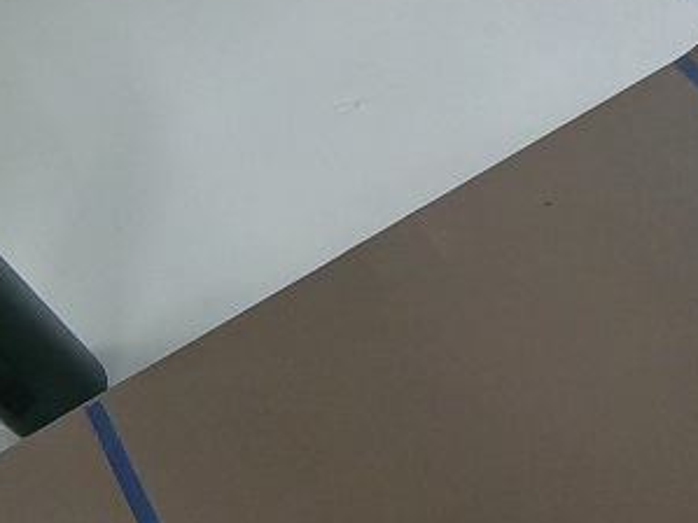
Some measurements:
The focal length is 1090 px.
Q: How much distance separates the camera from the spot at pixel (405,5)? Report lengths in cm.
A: 90cm
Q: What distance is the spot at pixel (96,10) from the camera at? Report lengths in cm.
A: 98cm
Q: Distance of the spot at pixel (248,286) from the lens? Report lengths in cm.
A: 77cm
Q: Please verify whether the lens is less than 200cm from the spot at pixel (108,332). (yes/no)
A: Yes
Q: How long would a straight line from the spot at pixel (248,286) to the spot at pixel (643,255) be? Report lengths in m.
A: 0.30m
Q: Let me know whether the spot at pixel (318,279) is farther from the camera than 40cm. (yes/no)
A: Yes
